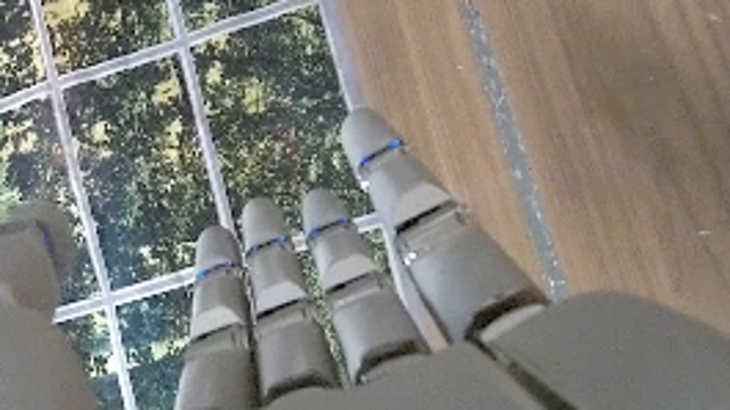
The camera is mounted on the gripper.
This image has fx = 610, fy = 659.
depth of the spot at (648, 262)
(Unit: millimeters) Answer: 220 millimeters
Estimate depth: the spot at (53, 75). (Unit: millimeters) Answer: 552 millimeters
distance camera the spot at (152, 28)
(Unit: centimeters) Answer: 56.6 centimeters
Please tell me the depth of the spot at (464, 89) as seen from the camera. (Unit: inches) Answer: 13.1 inches
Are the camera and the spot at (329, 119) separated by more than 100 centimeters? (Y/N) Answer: N
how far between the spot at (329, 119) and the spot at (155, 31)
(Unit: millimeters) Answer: 184 millimeters
